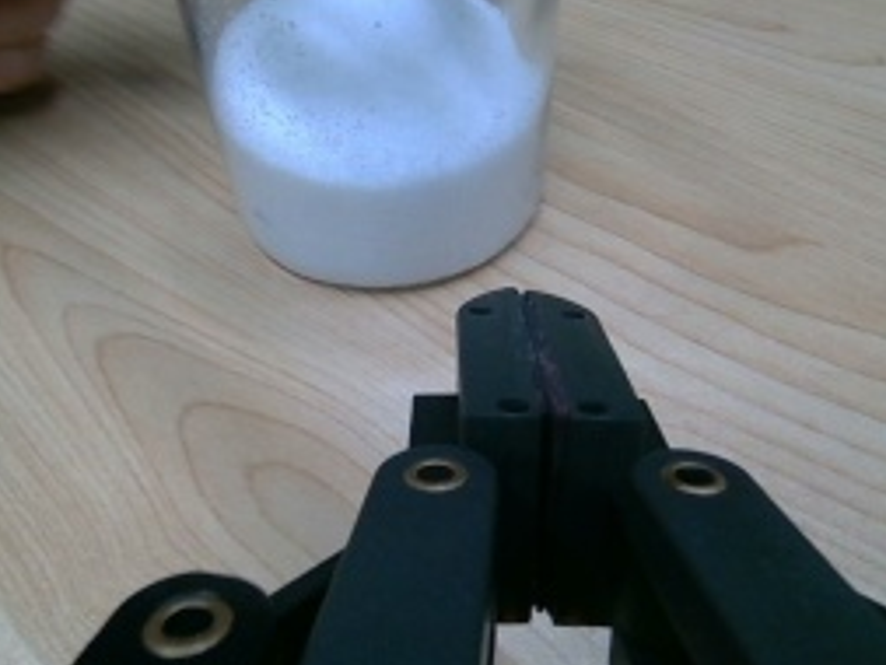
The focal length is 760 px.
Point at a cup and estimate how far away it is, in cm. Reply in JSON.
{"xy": [369, 15], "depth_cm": 12.7}
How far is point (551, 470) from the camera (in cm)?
8.0
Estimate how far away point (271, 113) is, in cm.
14.3
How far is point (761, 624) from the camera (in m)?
0.054
